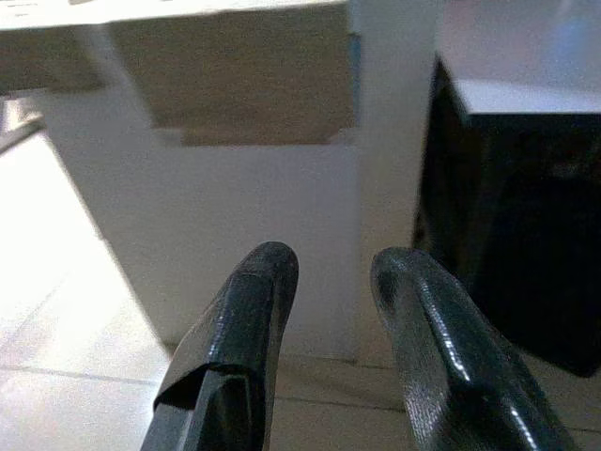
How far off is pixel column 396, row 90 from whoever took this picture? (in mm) 504 millimeters
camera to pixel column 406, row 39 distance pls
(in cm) 46.4 centimeters
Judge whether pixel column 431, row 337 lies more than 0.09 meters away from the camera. no
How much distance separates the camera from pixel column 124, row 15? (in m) 0.488 meters
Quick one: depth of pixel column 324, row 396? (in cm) 87.1 centimeters
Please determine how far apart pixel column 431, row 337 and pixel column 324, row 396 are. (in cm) 89.1 centimeters
